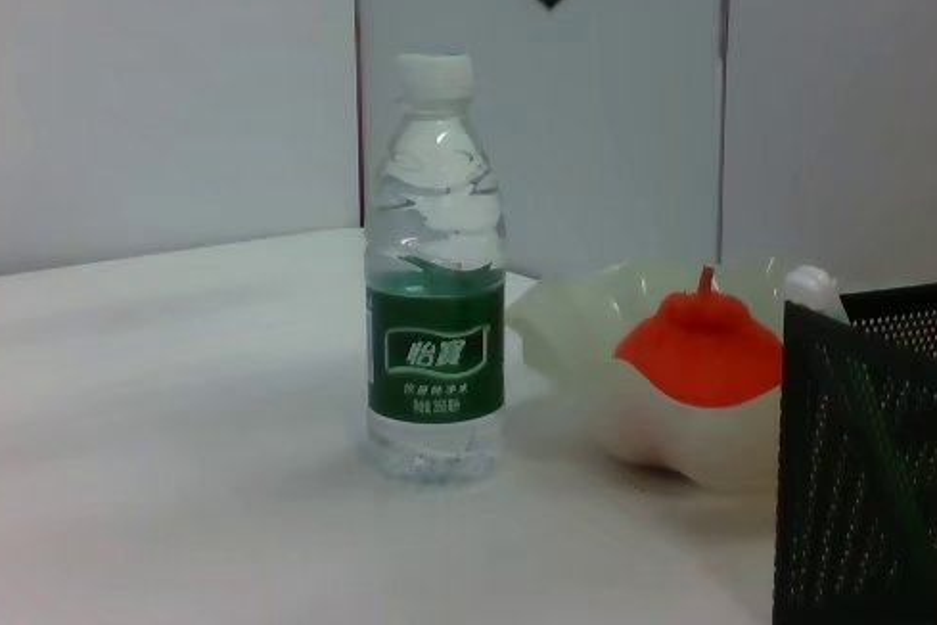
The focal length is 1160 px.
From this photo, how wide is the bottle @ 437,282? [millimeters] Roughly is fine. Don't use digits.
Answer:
fifty-eight millimetres
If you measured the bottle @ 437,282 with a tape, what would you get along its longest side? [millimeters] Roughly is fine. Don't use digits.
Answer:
one hundred seventy-five millimetres
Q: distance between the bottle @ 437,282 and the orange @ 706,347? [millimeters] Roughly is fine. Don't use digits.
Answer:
one hundred twenty millimetres
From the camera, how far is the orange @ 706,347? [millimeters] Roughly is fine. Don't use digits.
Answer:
four hundred ninety-five millimetres
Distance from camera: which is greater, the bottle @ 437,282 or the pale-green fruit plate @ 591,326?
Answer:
the pale-green fruit plate
